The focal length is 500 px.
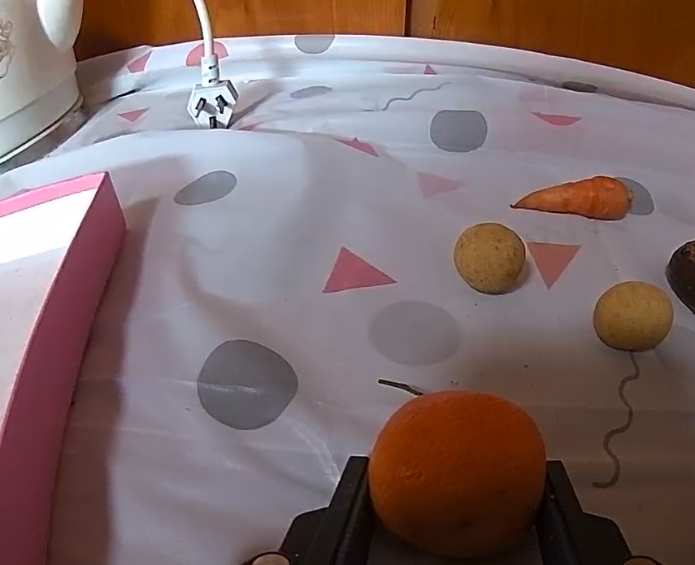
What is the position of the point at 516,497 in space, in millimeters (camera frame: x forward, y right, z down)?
(91, 33, 44)

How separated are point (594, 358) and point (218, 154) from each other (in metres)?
0.198

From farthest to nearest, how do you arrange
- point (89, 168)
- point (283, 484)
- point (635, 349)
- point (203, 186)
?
point (89, 168) > point (203, 186) > point (635, 349) > point (283, 484)

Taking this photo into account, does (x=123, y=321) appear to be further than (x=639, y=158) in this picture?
No

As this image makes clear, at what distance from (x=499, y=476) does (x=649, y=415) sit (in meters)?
0.076

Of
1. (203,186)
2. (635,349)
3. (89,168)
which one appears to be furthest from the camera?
(89,168)

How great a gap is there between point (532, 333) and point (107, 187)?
0.179m

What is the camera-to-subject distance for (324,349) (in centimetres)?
15.5

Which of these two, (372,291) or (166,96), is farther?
(166,96)

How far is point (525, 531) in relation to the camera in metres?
0.094

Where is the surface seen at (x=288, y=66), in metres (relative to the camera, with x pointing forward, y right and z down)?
(0.367, -0.052, -0.169)

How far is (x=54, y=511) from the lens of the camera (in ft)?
0.365

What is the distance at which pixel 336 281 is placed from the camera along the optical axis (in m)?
0.181

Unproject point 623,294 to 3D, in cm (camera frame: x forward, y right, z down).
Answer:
(15.0, 9.2, 0.3)

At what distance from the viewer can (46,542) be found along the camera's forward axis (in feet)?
0.334

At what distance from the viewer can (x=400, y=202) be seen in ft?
0.736

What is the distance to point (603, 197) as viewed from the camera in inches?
8.39

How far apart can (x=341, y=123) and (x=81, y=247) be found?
0.159 metres

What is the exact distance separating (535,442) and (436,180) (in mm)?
166

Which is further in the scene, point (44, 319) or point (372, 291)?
point (372, 291)

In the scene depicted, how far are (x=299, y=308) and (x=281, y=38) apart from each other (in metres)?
0.278

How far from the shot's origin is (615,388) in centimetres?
14.0

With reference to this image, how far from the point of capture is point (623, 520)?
104 millimetres
